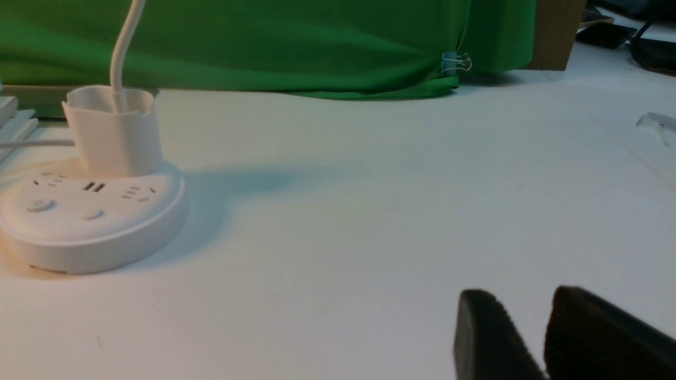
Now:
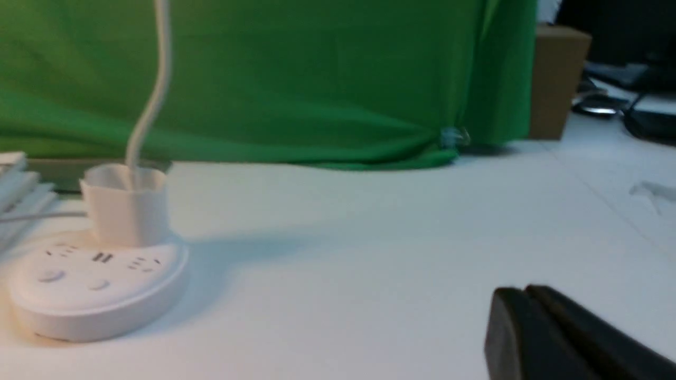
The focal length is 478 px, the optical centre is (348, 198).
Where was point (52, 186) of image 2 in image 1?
[33, 112]
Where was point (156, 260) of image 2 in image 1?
[151, 190]
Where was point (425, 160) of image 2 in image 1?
[425, 89]
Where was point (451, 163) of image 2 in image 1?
[453, 93]
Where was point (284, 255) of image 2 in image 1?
[284, 186]
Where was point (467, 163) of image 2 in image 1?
[470, 94]
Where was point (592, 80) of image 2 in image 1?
[598, 8]
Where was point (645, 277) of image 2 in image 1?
[650, 208]
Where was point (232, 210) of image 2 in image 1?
[226, 140]
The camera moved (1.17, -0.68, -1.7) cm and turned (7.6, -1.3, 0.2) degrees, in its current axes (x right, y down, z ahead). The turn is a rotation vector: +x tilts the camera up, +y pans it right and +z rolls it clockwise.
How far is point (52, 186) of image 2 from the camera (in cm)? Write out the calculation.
Same point in image 1: (33, 112)
Lens distortion: small
With the camera's turn undone = (33, 112) rotated by (-7.6, 1.3, -0.2) degrees = (53, 178)
Shift in y = 178 − 186 = -8 px, too small to triangulate
Estimated depth ≈ 55.0 cm
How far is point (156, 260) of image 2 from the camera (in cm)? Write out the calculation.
Same point in image 1: (151, 190)
Lens distortion: small
With the camera's turn undone = (151, 190) rotated by (-7.6, 1.3, -0.2) degrees = (162, 254)
Shift in x = 162 − 156 = 6 px, too small to triangulate
Estimated depth ≈ 39.1 cm
